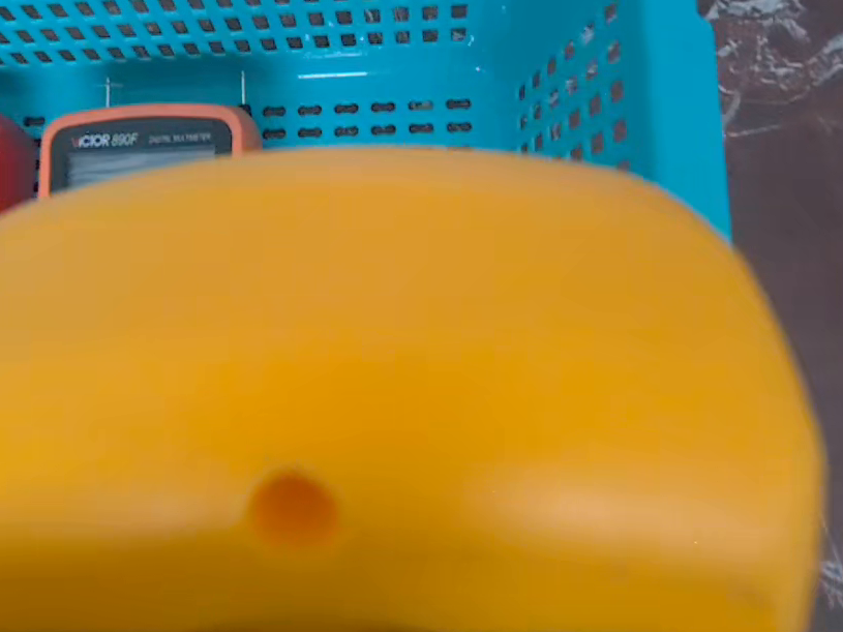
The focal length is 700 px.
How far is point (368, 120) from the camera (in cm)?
28.6
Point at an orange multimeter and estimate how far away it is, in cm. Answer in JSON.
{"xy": [117, 141], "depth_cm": 25.0}
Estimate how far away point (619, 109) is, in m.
0.19
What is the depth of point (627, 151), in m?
0.19
